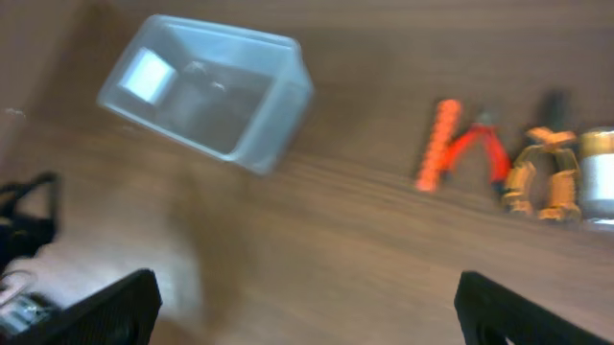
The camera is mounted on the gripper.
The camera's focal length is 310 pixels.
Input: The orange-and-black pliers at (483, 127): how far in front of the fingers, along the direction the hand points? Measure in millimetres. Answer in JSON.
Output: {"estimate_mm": 305}
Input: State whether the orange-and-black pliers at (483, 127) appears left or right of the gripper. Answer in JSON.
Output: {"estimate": "right"}
